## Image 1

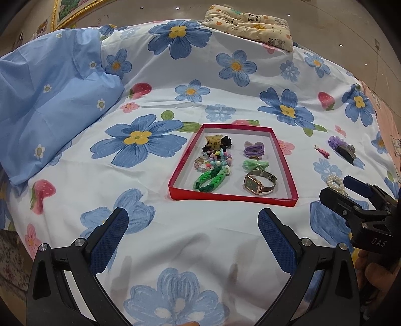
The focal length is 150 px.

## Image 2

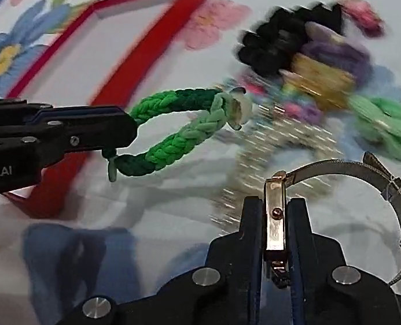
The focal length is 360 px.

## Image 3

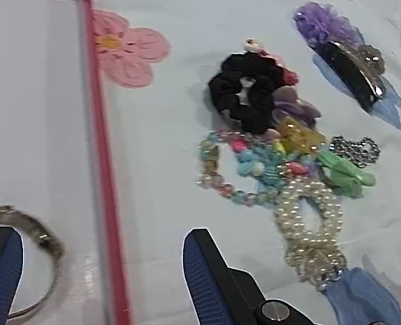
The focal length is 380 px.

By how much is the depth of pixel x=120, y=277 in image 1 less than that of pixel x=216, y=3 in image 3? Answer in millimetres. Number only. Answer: 235
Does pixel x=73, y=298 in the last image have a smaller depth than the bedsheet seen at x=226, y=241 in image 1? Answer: no
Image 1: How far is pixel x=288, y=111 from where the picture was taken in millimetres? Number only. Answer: 552
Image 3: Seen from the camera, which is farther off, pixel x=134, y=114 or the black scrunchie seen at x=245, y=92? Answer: black scrunchie seen at x=245, y=92
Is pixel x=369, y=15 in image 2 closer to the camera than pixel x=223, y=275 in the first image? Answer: no
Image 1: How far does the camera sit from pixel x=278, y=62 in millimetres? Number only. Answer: 512
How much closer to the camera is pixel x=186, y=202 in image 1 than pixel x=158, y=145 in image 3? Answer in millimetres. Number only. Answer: 38
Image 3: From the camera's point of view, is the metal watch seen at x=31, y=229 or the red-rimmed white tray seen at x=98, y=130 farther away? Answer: red-rimmed white tray
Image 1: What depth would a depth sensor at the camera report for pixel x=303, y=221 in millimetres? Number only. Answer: 167
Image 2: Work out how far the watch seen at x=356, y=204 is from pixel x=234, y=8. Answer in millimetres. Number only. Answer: 234
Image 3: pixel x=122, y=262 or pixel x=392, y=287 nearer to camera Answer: pixel x=122, y=262
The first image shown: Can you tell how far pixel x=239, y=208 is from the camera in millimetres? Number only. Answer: 193
